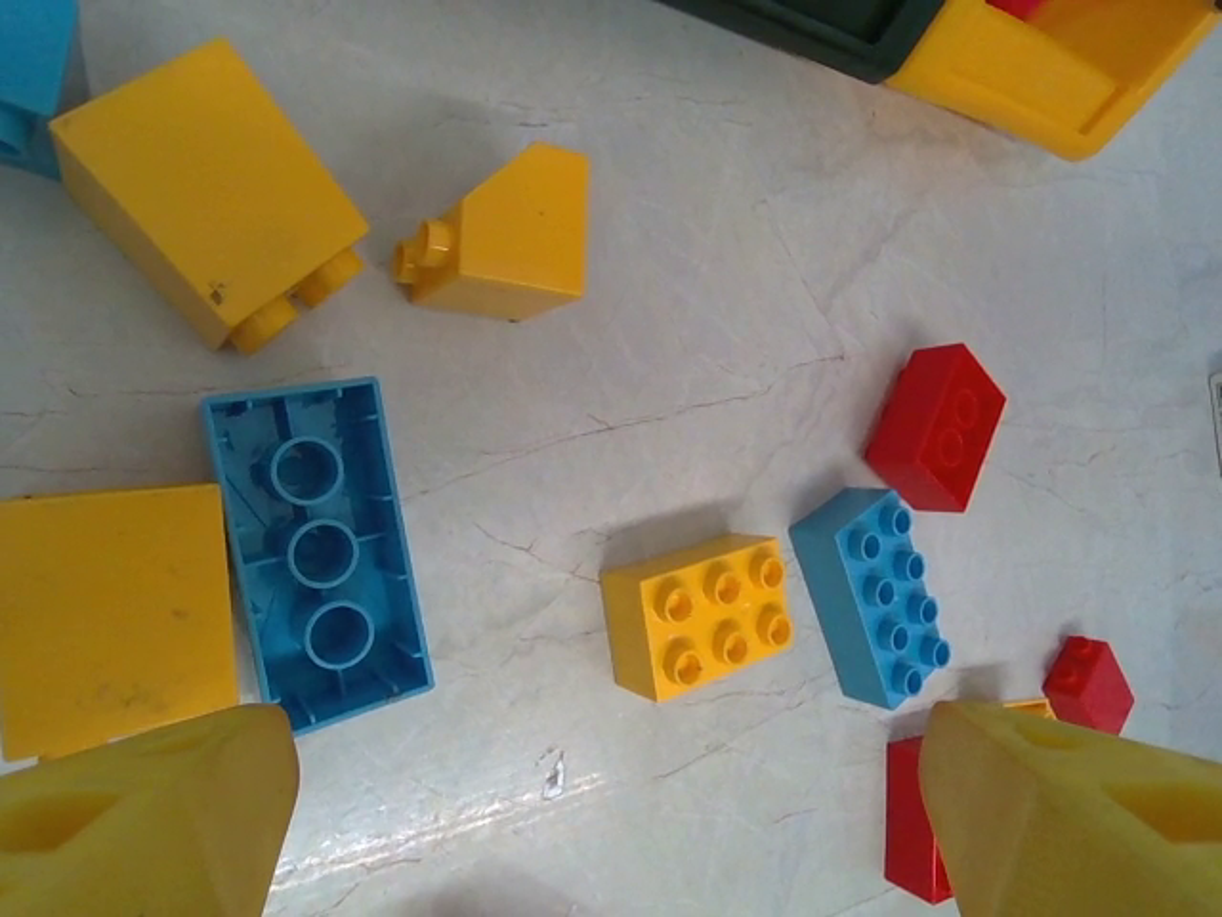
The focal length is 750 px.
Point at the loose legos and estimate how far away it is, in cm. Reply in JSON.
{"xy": [697, 612], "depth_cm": 19.3}
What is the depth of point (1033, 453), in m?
0.315
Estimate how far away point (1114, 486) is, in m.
0.352
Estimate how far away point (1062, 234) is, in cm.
33.0
